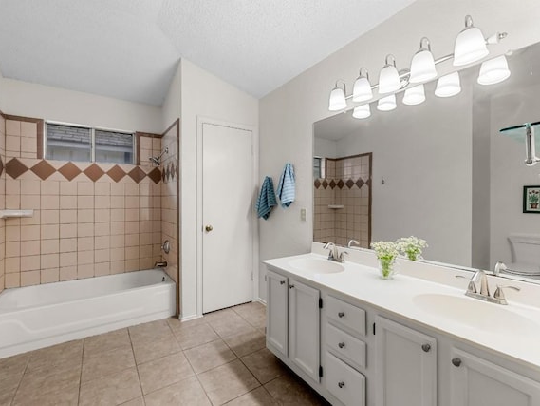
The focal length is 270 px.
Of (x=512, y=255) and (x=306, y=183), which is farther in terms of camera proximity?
(x=306, y=183)

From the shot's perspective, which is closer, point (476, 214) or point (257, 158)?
point (476, 214)

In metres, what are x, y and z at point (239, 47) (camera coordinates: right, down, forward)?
(-0.27, -1.37, 2.36)

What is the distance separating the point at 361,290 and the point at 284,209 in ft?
4.61

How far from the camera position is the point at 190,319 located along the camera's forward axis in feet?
9.06

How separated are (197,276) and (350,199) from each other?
5.70 ft

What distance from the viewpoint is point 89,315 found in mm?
2452

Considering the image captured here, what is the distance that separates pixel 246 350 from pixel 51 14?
3081 millimetres

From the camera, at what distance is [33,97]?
109 inches

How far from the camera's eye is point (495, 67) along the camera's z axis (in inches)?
53.1

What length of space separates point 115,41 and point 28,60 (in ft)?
2.81

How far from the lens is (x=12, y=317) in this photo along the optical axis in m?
2.14

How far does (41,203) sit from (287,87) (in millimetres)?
2856

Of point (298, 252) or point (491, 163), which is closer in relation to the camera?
point (491, 163)

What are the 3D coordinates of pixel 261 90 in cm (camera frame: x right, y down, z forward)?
(-9, -123, 295)

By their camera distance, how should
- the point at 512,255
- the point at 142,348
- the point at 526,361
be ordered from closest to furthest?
the point at 526,361 < the point at 512,255 < the point at 142,348

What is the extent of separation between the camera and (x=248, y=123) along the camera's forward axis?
10.2 ft

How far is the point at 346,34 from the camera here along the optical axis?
2.03 meters

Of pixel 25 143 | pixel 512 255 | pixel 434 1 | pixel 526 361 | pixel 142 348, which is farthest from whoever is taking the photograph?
pixel 25 143

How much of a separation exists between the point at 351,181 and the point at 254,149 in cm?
137

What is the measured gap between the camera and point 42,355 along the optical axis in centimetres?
216

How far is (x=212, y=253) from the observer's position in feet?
9.48

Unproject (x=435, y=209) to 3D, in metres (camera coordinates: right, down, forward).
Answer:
(0.99, 0.04, 1.63)
